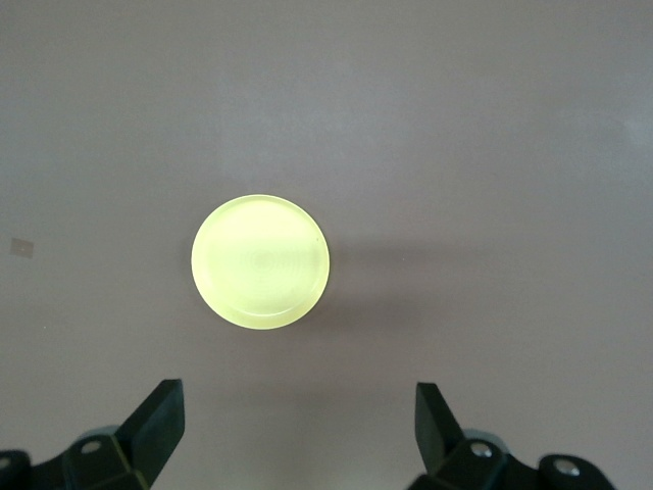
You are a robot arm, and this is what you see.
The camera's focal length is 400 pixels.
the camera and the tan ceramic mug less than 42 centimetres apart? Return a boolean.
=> I don't see any tan ceramic mug in this image.
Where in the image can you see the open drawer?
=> I can't spot any open drawer.
